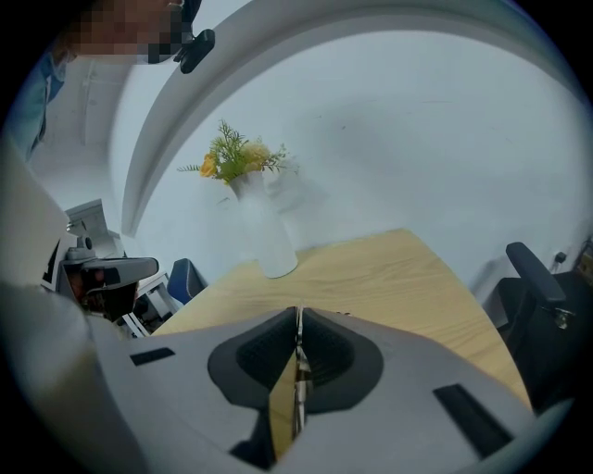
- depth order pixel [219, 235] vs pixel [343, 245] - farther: Pixel [219, 235]
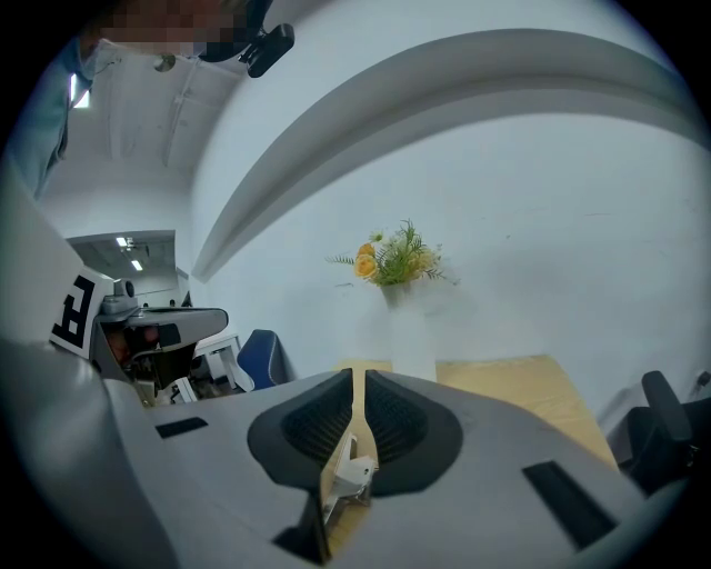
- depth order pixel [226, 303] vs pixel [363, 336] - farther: Pixel [226, 303]
